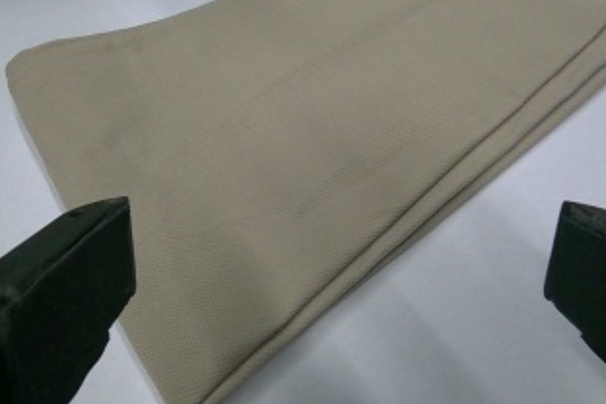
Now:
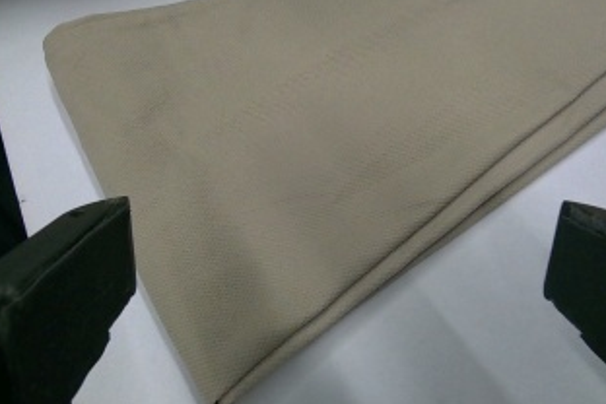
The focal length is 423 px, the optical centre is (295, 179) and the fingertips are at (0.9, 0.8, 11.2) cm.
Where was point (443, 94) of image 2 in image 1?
[399, 106]
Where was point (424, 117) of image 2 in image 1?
[381, 129]
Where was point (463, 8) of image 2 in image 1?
[415, 22]
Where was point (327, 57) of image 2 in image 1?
[287, 74]
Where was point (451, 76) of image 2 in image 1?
[406, 89]
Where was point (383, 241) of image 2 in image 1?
[345, 251]
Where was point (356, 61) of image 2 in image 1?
[315, 76]
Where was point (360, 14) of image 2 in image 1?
[318, 31]
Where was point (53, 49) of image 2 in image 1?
[16, 76]
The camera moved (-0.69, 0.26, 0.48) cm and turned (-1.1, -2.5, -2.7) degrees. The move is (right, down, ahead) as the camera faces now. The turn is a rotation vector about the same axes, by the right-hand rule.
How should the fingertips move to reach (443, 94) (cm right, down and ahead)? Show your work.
In image 1: (399, 106)
Lens distortion: small
Corrected for the turn = (399, 106) rotated by (1.1, 2.5, 2.7) degrees = (423, 102)
Disparity in x = 423 - 443 = -20 px
Pixels from centre = 423 - 295 = 128 px
Depth = (focal length · move right - pixels from centre · move ahead) / disparity = (423 · (-0.69) - 128 · 0.48) / (-20) = (-291.87 - 61.44) / (-20) = -353.31 / (-20) = 17.7 cm
Right of the camera = (x - centre x) · depth / focal length = (443 - 295) · 17.7 / 423 = 6.2 cm
Down from the camera = (y - centre y) · depth / focal length = (94 - 179) · 17.7 / 423 = -3.6 cm
Offset = (right, down, depth) - fingertips = (6.2, -3.6, 17.7) - (0.9, 0.8, 11.2) = (5.3, -4.4, 6.5) cm
Between the fingers? no
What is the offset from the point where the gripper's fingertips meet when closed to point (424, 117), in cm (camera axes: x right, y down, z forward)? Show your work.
In image 1: (381, 129)
Lens distortion: small
Corrected for the turn = (381, 129) rotated by (1.1, 2.5, 2.7) degrees = (403, 125)
Disparity in x = 403 - 424 = -21 px
Pixels from centre = 403 - 295 = 108 px
Depth = (focal length · move right - pixels from centre · move ahead) / disparity = (423 · (-0.69) - 108 · 0.48) / (-21) = (-291.87 - 51.84) / (-21) = -343.71 / (-21) = 16.4 cm
Right of the camera = (x - centre x) · depth / focal length = (424 - 295) · 16.4 / 423 = 5.0 cm
Down from the camera = (y - centre y) · depth / focal length = (117 - 179) · 16.4 / 423 = -2.4 cm
Offset = (right, down, depth) - fingertips = (5.0, -2.4, 16.4) - (0.9, 0.8, 11.2) = (4.1, -3.2, 5.2) cm
Between the fingers? no
